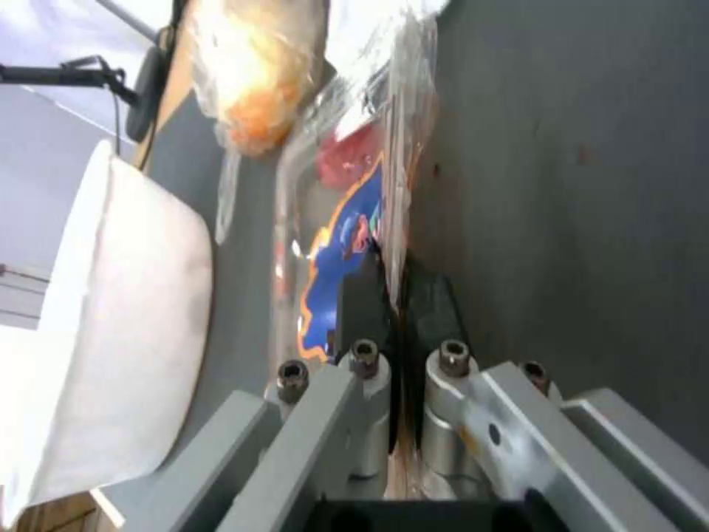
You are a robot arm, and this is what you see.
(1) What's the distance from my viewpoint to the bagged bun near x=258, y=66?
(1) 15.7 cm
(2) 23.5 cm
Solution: 2
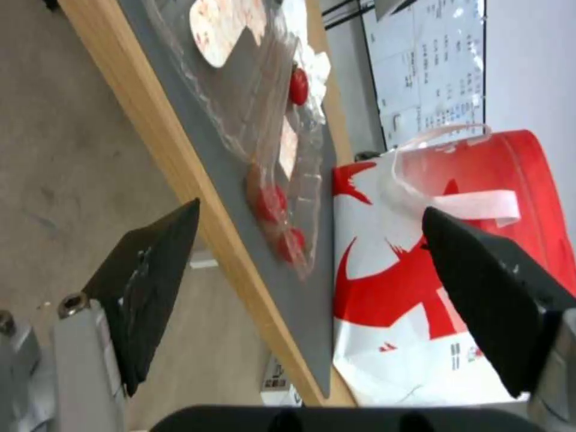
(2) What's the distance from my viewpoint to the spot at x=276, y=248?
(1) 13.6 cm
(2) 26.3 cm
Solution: 2
